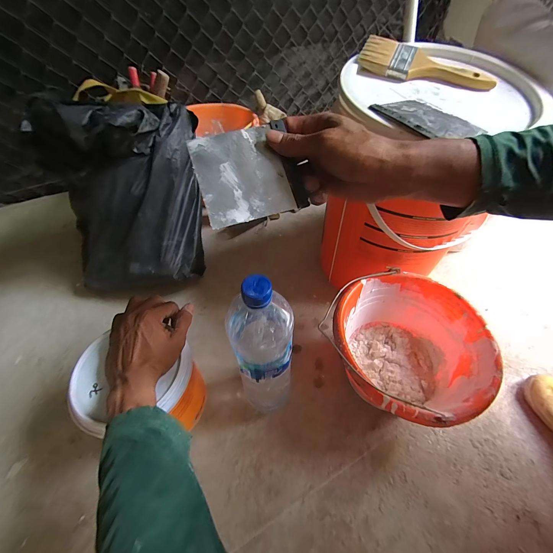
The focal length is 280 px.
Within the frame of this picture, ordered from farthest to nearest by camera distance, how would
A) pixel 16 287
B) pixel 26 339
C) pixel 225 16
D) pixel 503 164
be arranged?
pixel 225 16 > pixel 16 287 > pixel 26 339 > pixel 503 164

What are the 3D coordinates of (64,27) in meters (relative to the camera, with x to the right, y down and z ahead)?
(-0.557, -0.653, 0.723)

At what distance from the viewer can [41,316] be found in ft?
2.047

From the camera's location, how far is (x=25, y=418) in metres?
0.492

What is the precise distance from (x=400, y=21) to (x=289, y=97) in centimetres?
54.1

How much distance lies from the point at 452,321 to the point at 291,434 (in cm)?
34.5

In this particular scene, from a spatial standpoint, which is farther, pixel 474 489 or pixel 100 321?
pixel 100 321

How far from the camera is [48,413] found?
49.3cm

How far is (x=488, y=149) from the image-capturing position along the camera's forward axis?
254 mm

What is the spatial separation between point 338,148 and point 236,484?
0.499 m

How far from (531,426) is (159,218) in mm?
794

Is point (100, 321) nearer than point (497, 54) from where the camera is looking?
No

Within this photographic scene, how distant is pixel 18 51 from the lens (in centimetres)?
72.2

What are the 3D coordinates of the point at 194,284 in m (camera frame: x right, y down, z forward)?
(-0.202, 0.020, 0.675)

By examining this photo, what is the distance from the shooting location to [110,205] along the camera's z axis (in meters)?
0.552

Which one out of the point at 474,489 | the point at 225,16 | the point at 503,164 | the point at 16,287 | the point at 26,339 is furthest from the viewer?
the point at 225,16

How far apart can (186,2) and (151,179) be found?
2.205 ft

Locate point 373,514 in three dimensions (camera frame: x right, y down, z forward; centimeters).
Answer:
(14.6, 35.8, 41.6)

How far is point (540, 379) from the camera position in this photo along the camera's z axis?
1.659 feet

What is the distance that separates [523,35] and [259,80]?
0.847 metres

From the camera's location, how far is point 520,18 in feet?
1.450

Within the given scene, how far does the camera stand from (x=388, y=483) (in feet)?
1.432

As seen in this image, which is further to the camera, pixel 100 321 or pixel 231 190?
pixel 100 321
